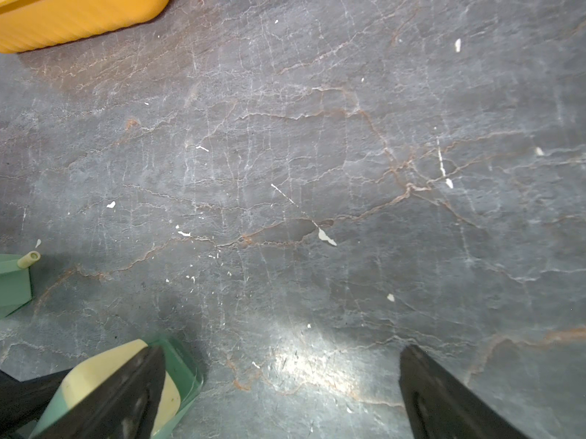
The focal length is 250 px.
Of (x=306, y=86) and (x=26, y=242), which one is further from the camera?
(x=26, y=242)

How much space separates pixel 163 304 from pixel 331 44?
9.78 inches

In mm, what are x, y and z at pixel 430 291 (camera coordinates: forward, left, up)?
(157, -85, -42)

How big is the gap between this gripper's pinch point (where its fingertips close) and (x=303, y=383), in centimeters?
9.4

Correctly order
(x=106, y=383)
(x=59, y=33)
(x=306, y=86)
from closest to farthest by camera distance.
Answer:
(x=106, y=383)
(x=306, y=86)
(x=59, y=33)

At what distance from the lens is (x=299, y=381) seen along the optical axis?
0.171 meters

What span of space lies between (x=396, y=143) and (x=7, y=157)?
0.476 meters

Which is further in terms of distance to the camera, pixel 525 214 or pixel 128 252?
pixel 128 252

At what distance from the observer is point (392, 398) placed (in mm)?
155

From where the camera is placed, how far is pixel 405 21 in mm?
184

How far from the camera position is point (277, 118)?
20.3 centimetres

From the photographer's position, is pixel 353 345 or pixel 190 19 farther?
pixel 190 19

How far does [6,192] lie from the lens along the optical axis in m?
0.300

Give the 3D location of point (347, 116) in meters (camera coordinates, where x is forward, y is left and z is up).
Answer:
(0.186, -0.041, 0.072)

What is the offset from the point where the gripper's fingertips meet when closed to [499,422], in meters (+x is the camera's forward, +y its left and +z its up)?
(-0.032, -0.055, 0.004)

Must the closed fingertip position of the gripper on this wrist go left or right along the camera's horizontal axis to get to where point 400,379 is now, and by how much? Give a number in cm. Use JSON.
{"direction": "right", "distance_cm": 4.6}

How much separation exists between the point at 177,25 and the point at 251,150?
16.7 centimetres

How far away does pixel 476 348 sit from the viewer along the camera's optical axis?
5.79 inches

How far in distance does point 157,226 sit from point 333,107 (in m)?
0.184

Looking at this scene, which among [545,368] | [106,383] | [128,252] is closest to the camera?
[106,383]

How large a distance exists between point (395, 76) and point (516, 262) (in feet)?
0.444

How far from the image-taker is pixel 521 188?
0.151 meters

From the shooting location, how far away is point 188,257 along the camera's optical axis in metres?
0.210

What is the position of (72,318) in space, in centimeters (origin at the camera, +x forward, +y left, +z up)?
(23.9, 22.5, -9.4)

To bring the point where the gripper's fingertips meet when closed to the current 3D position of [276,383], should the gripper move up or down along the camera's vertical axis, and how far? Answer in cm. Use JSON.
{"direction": "down", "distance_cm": 5.9}

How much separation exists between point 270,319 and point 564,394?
0.165 metres

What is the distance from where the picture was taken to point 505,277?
148mm
